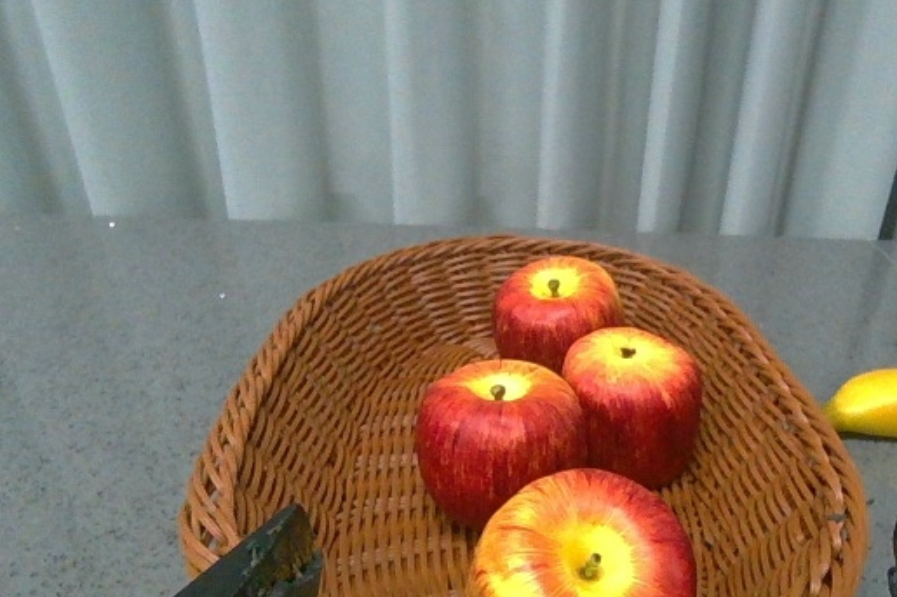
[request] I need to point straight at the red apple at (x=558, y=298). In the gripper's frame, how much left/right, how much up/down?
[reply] right: 0.7 centimeters, then down: 7.6 centimeters
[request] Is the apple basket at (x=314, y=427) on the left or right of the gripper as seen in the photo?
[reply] left
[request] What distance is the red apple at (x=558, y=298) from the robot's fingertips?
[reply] 25.7 centimeters
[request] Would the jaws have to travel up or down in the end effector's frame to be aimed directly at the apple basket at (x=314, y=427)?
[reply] down
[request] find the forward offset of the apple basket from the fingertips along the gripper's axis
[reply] 18.8 centimeters
